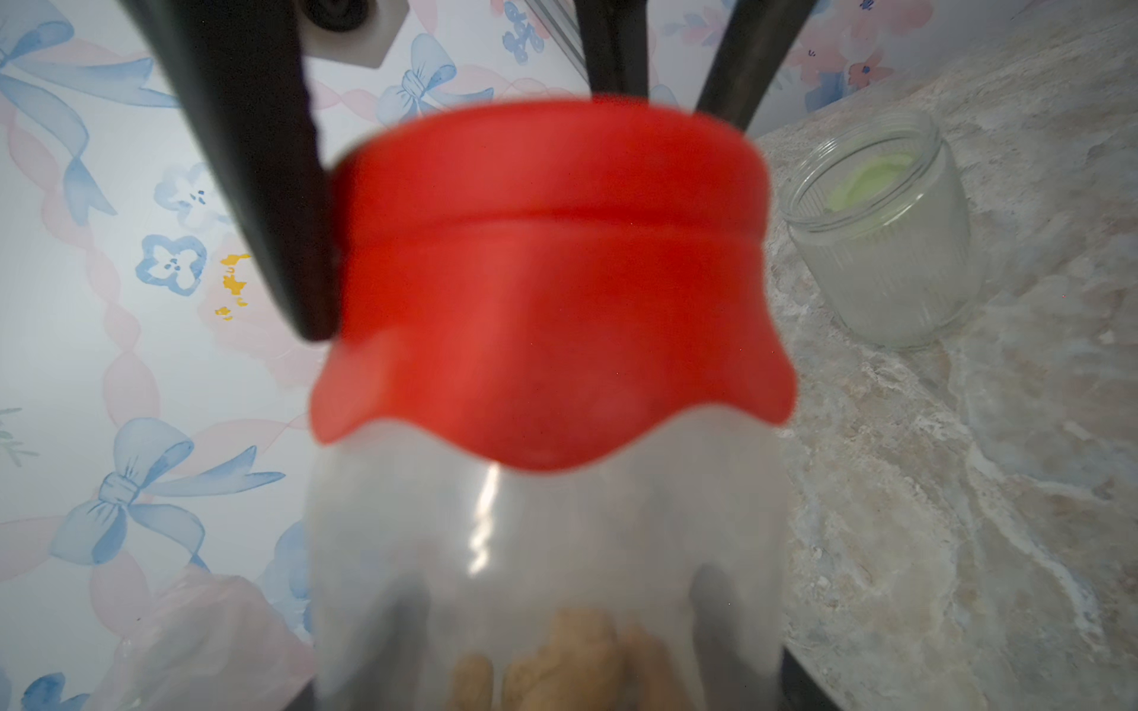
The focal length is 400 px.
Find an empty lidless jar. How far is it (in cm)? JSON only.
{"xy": [886, 233], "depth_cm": 21.5}
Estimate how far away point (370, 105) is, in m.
0.516
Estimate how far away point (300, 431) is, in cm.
48.8
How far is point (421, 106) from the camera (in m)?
0.546
